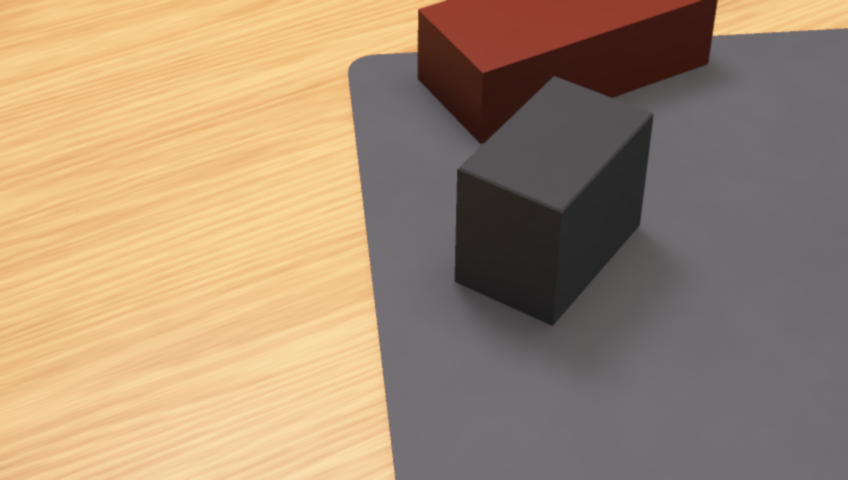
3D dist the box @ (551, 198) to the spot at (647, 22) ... 171 mm
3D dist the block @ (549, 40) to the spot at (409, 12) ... 119 mm
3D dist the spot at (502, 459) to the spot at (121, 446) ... 145 mm
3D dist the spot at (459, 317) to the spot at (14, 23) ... 315 mm
